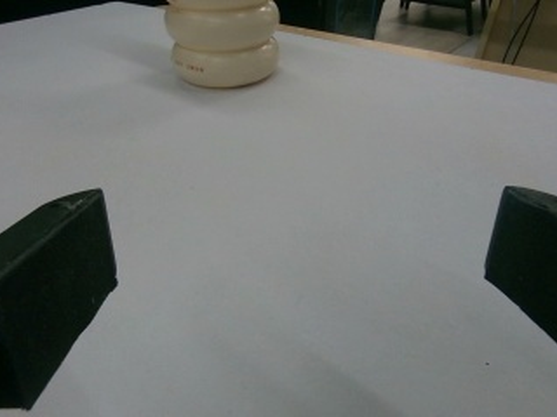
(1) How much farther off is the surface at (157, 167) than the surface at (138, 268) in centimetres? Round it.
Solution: 7
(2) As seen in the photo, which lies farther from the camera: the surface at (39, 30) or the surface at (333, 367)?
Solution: surface at (39, 30)
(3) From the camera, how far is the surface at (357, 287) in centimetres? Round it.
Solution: 17
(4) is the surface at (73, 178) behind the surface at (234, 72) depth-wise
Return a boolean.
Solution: False
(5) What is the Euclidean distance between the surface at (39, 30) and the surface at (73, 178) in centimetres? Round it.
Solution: 42
